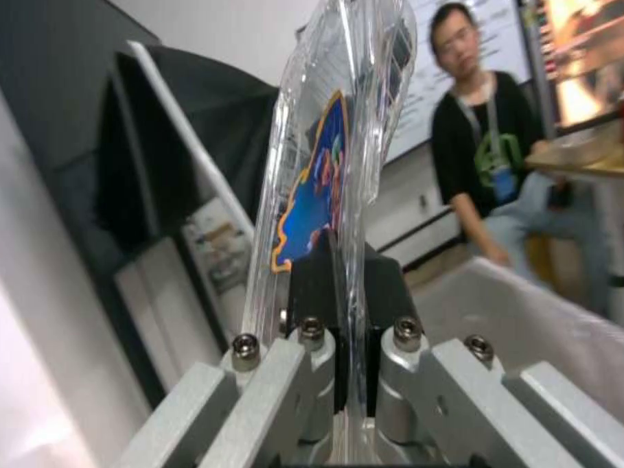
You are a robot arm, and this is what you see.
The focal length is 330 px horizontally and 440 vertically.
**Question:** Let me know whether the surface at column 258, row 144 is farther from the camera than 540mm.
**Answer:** Yes

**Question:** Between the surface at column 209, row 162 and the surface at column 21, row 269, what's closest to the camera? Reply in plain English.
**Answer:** Pretty sure it's the surface at column 21, row 269.

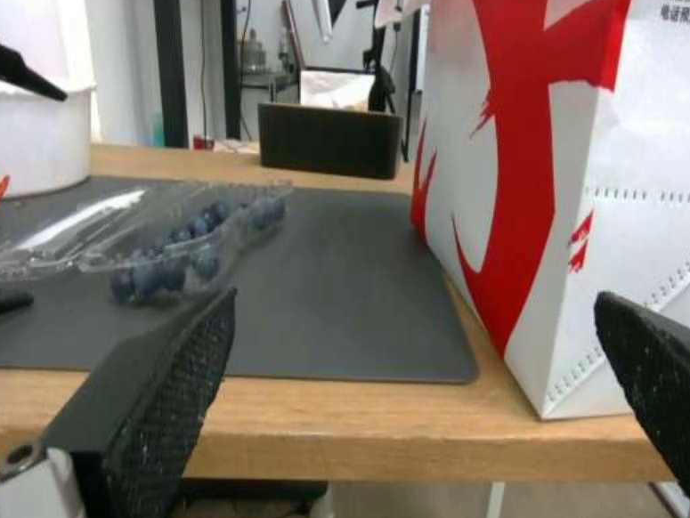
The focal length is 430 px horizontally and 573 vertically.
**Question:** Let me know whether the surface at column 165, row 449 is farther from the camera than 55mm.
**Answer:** Yes

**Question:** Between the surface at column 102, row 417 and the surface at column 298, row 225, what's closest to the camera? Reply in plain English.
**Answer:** Pretty sure it's the surface at column 102, row 417.

